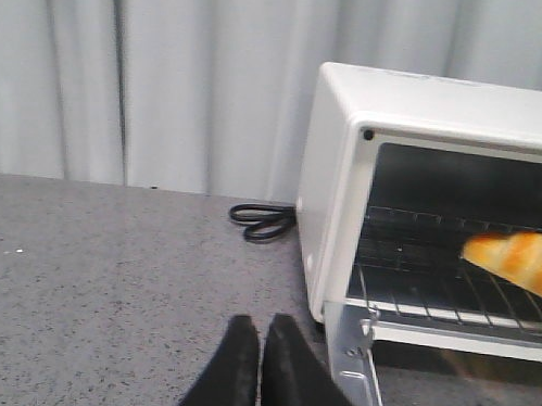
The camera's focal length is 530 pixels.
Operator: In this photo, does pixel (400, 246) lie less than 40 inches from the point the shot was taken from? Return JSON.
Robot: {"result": true}
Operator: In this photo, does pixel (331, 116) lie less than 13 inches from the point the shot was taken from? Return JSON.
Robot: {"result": false}
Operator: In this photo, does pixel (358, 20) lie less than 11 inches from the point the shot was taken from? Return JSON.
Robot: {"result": false}
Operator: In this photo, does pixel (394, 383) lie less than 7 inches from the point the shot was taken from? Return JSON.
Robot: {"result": false}
